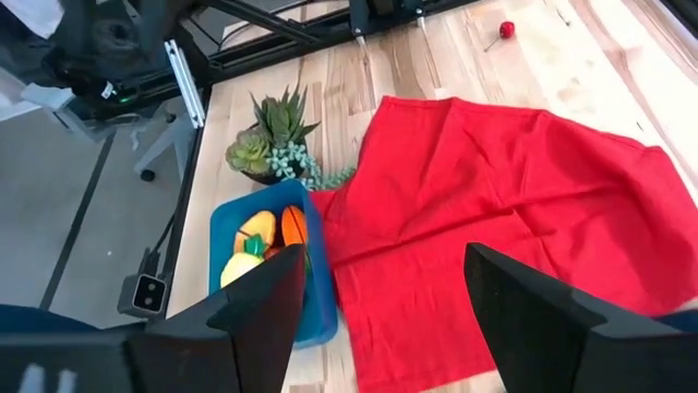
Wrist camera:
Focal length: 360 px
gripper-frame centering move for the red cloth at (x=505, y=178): right 162mm and down 68mm
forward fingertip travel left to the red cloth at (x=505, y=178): 295mm
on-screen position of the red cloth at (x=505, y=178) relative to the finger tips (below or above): above
